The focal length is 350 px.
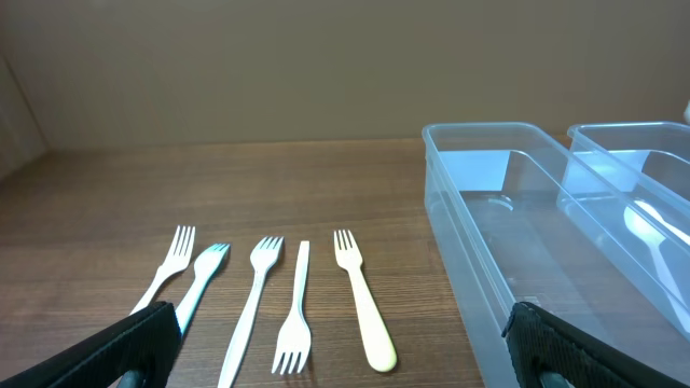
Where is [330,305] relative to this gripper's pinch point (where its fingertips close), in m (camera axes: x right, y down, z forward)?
(-0.013, 0.064, 0.216)

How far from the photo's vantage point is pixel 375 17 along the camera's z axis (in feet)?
1.71

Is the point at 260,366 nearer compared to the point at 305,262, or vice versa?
the point at 260,366

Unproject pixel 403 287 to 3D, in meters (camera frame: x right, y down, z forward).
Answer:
(0.054, 0.086, 0.327)

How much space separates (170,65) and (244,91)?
0.392 ft

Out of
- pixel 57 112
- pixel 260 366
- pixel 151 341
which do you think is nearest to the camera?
pixel 151 341

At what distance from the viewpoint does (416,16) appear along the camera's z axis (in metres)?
0.52

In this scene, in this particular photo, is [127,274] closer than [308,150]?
Yes

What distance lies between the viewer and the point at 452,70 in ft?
1.85

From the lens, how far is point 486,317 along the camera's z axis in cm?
21.9

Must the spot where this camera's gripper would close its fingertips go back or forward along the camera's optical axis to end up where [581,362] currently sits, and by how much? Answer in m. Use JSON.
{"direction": "back", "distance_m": 0.028}

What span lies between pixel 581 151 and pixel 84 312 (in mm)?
509

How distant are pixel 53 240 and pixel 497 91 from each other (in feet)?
2.17

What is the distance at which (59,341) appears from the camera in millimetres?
285

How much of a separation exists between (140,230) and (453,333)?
36.2cm

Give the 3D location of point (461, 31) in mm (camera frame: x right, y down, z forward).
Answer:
(178, -250, 533)

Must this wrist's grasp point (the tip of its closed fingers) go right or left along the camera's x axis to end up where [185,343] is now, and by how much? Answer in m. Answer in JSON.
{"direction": "left", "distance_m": 0.129}

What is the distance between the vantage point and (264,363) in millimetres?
265

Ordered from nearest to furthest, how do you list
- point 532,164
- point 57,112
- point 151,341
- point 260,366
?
point 151,341 → point 260,366 → point 532,164 → point 57,112

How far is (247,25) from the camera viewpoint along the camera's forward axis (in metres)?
0.53

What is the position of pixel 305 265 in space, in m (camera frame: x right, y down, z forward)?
(-0.041, 0.071, 0.354)

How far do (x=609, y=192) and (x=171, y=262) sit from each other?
16.47 inches

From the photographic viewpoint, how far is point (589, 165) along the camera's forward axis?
1.046 feet

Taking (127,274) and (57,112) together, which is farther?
(57,112)

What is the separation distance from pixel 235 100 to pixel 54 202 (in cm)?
29.5

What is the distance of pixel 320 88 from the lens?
579mm

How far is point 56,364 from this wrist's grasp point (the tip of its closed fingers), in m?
0.06
